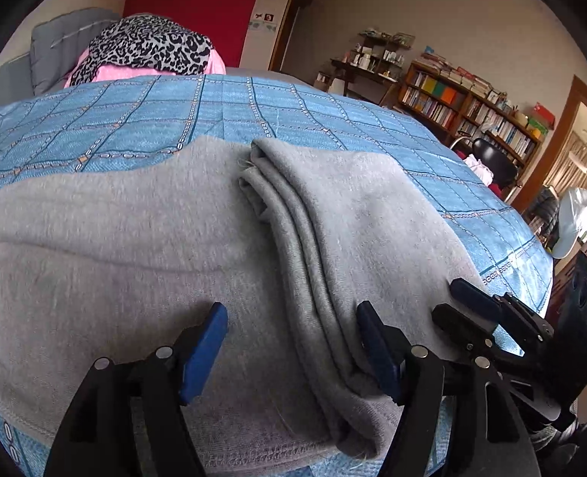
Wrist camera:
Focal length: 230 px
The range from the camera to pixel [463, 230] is 299 mm.
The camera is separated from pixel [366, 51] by 2426 mm.
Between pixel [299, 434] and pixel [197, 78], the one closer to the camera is pixel [299, 434].
